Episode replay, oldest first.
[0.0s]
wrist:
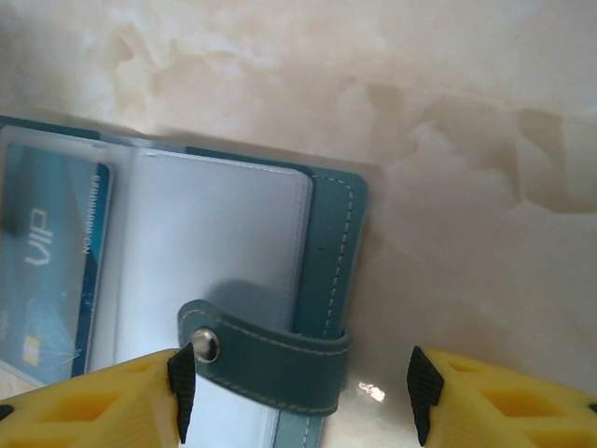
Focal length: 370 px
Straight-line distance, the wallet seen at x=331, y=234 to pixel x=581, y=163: 5.9 cm.
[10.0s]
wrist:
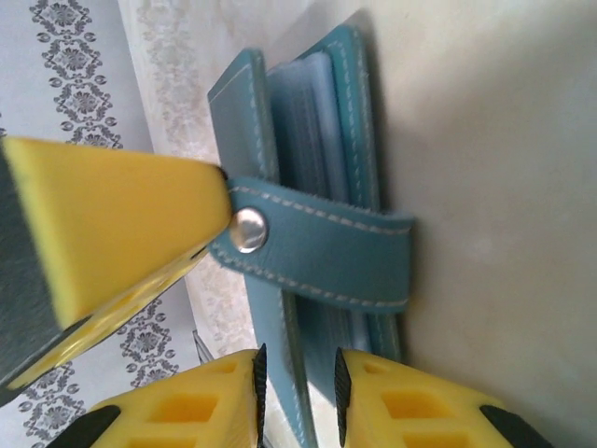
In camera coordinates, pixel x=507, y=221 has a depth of 6.0 cm.
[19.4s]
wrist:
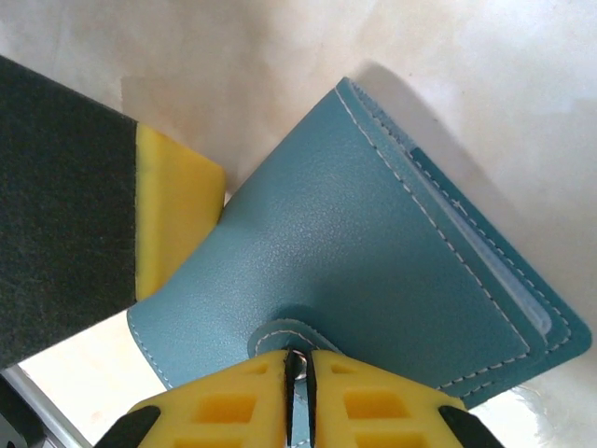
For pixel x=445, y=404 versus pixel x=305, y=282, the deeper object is pixel x=305, y=282.
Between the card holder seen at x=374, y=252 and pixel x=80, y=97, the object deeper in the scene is the card holder seen at x=374, y=252.
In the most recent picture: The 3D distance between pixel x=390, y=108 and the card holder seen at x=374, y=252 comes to 3.5 cm.
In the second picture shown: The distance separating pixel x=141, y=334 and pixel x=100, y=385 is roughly 8.6 cm.
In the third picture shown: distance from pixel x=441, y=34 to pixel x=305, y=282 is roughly 6.4 cm
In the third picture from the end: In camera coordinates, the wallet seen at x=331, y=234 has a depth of 9.7 cm.
